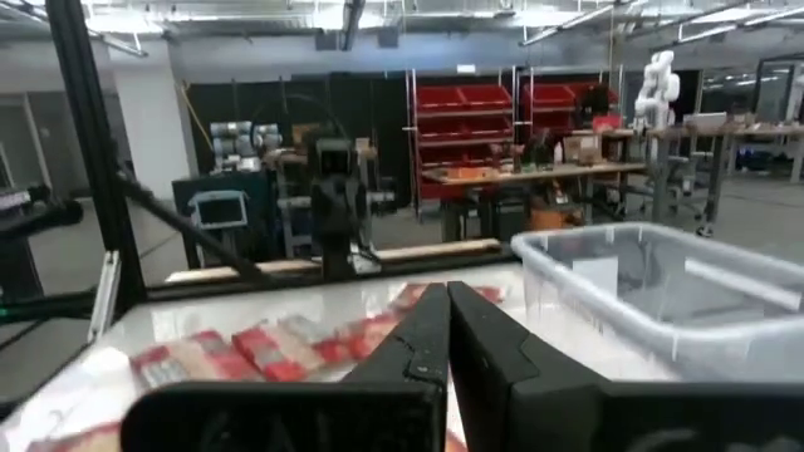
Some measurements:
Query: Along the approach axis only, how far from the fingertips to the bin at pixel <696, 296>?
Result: The bin at pixel <696, 296> is 26.4 centimeters ahead.
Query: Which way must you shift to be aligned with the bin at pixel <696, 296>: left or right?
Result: My answer: right.
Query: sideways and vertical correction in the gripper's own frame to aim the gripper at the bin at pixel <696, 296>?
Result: You'd move 28.9 centimeters right and 15.5 centimeters down.
